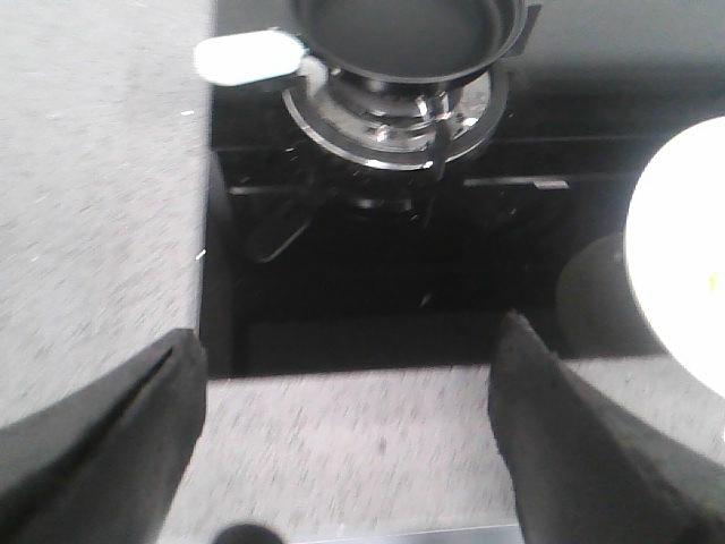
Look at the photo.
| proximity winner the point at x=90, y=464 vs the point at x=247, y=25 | the point at x=90, y=464 |
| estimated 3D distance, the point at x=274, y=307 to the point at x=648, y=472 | 296 millimetres |
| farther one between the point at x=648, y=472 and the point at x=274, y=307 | the point at x=274, y=307 |
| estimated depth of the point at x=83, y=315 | 346 millimetres |
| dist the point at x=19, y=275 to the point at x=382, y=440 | 251 millimetres |
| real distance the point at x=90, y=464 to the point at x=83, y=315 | 306 millimetres |
